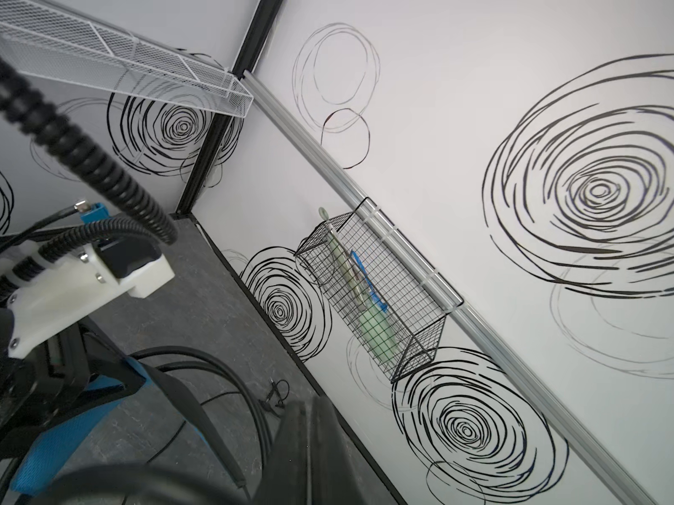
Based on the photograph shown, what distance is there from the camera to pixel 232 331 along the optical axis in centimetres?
67.7

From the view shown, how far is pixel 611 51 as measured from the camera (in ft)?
1.39

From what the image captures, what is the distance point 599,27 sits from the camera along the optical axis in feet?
1.39

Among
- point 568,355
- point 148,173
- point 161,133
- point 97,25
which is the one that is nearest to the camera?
point 97,25

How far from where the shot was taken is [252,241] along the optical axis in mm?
799

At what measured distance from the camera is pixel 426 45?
1.689 feet

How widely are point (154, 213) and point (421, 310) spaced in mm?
553

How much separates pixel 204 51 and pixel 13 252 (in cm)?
59.9

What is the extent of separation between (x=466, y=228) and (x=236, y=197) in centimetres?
59.7

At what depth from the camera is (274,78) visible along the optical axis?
66.0cm

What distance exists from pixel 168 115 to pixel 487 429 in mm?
942

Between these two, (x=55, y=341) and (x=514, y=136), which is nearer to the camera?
(x=55, y=341)

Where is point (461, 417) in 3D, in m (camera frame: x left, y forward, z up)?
(-0.258, 0.637, -0.329)

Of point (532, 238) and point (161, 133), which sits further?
point (161, 133)

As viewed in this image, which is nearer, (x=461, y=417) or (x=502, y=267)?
(x=502, y=267)

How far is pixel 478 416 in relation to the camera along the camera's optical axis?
620 millimetres

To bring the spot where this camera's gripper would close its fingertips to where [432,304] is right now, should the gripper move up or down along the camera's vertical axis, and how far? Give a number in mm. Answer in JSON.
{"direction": "down", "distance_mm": 46}

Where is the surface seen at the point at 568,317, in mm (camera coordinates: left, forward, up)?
(-376, 513, -100)

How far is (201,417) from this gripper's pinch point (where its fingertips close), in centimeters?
15.2

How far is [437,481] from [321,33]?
971 mm

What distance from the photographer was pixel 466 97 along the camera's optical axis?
19.92 inches

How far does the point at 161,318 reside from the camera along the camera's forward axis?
57.7cm

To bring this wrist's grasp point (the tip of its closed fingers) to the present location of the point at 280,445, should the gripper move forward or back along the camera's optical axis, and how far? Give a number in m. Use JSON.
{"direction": "back", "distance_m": 0.024}

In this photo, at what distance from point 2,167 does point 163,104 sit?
1.006 ft

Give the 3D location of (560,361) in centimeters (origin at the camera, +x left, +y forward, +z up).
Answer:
(-37.6, 53.2, -17.5)

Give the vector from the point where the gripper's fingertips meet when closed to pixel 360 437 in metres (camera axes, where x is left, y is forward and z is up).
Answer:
(-0.068, 0.657, -0.402)

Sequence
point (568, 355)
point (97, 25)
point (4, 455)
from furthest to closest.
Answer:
point (568, 355), point (97, 25), point (4, 455)
